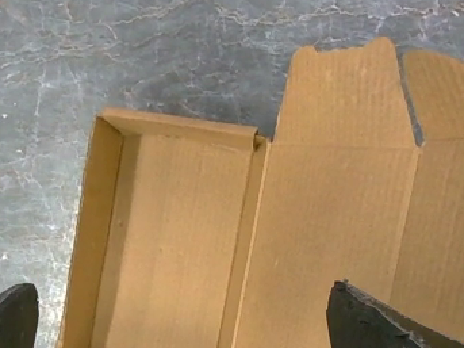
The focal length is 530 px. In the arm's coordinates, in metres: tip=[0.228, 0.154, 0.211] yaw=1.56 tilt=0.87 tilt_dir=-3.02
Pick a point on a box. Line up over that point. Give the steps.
Box: at (219, 232)
Going straight down, the gripper lands at: (229, 253)
Offset right in the picture ~ -0.006 m
Offset up in the picture ~ 0.014 m
Picture right, in the arm's axes = (cos(yaw), sin(yaw)) = (cos(1.56), sin(1.56)) = (0.011, 1.000)
Picture up, in the arm's axes = (-sin(yaw), cos(yaw)) = (-1.000, 0.011)
Move = offset right * picture right + offset up * picture up = -0.006 * (0.011, 1.000) + 0.014 * (-1.000, 0.011) = (-0.014, -0.006) m
New position = tip + move = (0.228, 0.154) + (-0.014, -0.006) = (0.214, 0.148) m
Length of the move = sqrt((-0.014)**2 + (-0.006)**2) = 0.015 m
Lined up before the move (within 0.02 m)? 0.015 < 0.02, so yes
